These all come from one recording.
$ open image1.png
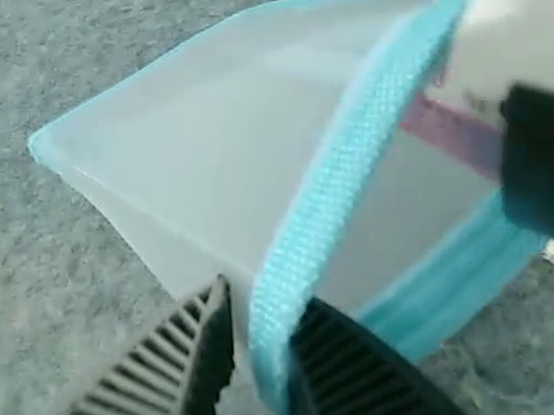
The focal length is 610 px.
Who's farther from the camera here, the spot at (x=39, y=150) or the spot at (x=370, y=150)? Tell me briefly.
The spot at (x=39, y=150), I'd say.
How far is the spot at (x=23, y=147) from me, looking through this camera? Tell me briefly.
Maybe 28.1 cm.
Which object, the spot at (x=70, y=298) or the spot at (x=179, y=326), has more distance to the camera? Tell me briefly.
The spot at (x=70, y=298) is the farther one.
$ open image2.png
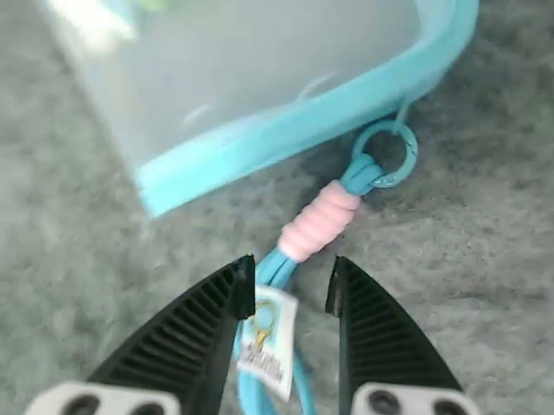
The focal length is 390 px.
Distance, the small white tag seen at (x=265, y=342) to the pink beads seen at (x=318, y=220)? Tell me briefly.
Roughly 5.8 cm.
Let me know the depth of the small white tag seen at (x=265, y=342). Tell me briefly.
The camera is 16.6 cm from the small white tag seen at (x=265, y=342).
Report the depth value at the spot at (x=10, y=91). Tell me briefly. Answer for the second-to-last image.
It's 30.5 cm away.
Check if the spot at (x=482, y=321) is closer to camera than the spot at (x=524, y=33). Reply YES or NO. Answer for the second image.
NO
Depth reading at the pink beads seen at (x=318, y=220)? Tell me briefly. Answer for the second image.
That's 15.3 cm.
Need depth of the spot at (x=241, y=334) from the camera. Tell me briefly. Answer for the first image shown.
Somewhere near 12.9 cm.
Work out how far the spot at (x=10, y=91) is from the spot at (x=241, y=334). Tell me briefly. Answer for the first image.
approx 22.9 cm
